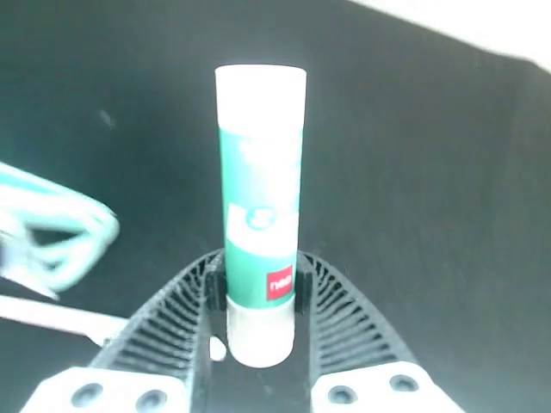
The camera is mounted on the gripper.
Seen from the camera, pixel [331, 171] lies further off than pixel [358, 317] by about 22 cm.
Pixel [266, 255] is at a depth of 12 cm.
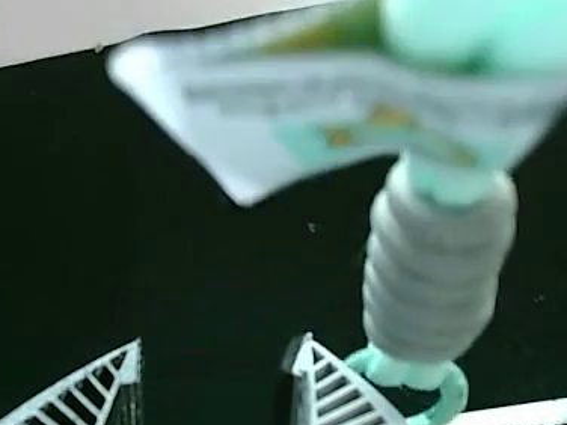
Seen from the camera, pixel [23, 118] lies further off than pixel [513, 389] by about 18 cm.
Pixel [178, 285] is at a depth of 42 cm.
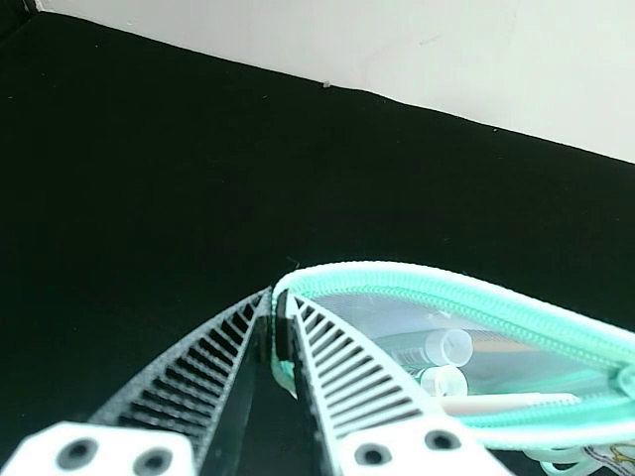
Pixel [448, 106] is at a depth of 47 cm.
